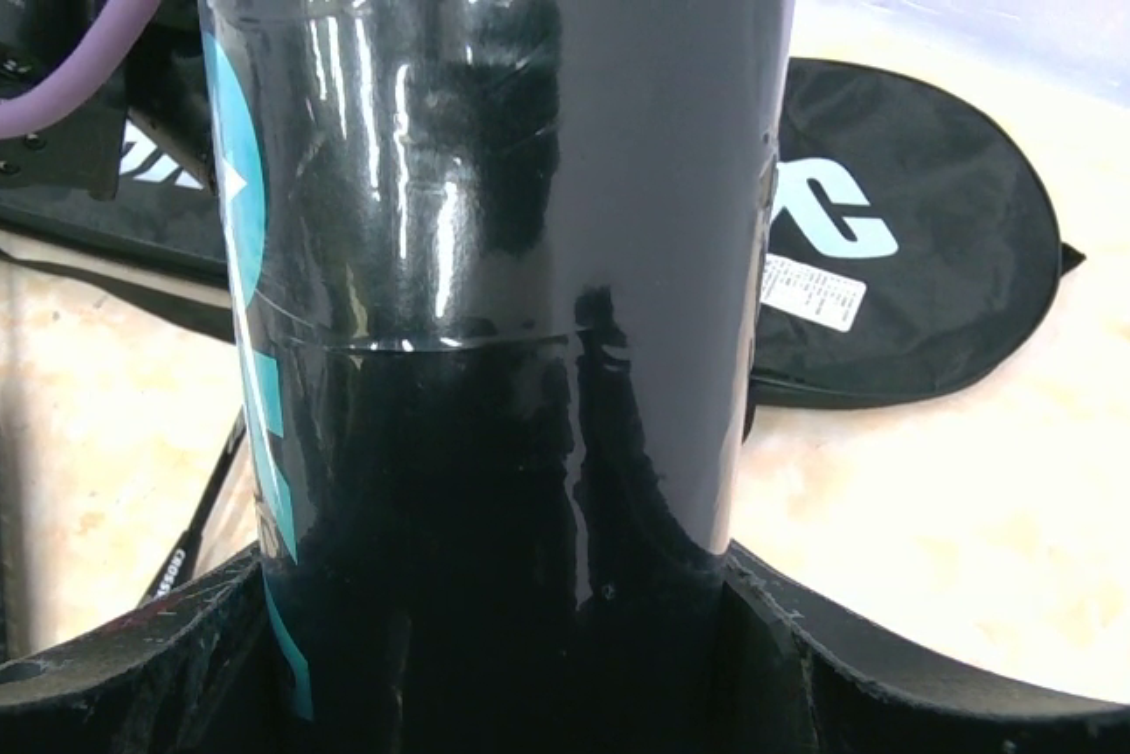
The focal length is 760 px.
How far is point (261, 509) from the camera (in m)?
0.09
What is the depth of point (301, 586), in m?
0.09
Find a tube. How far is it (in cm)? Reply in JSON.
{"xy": [497, 156], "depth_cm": 6.7}
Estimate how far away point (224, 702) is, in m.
0.09
